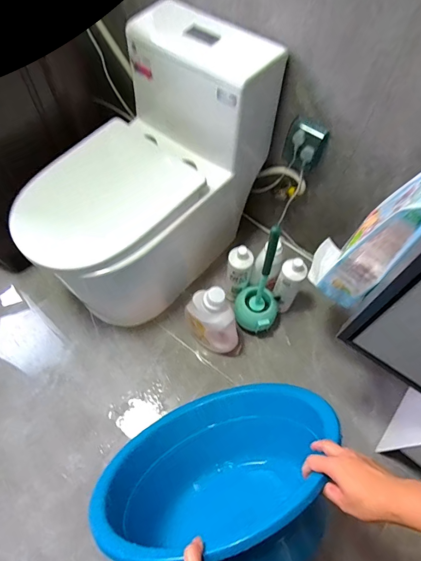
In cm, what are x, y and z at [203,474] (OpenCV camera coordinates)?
(-1.7, 43.8, 83.9)

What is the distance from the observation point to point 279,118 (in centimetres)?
104.1

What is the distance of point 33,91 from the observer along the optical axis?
943 mm

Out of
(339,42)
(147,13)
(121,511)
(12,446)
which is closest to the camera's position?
(121,511)

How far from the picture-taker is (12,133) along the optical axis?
963 millimetres

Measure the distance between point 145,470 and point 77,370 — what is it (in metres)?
0.50

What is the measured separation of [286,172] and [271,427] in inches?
29.07

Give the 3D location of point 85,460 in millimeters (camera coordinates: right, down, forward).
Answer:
(-354, 509, 1045)

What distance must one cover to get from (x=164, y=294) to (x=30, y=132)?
0.61 meters

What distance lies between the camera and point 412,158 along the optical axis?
88.3cm

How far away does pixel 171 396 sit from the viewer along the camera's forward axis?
1.15 metres

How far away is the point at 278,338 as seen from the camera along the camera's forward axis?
121.7 cm

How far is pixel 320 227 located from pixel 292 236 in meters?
0.15

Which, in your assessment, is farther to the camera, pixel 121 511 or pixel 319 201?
pixel 319 201

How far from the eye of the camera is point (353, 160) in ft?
3.24

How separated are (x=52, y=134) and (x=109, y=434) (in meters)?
0.88

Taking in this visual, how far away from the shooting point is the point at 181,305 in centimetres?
128.5

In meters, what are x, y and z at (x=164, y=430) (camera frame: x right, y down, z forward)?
(-0.104, 0.339, 0.833)

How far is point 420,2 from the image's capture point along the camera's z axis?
684mm

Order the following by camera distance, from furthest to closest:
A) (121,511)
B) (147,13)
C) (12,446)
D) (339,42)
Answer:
(12,446), (147,13), (339,42), (121,511)

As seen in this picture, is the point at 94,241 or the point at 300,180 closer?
the point at 94,241

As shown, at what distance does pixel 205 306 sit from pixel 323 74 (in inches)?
25.37

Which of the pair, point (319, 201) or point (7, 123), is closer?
point (7, 123)
